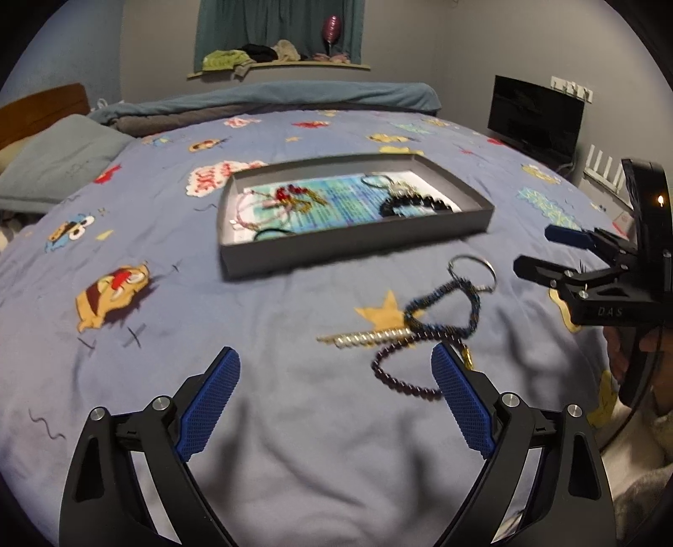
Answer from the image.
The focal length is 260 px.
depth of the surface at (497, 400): 66 mm
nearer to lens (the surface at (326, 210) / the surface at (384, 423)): The surface at (384, 423)
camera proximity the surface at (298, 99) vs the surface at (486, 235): The surface at (486, 235)
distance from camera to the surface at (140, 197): 332 mm
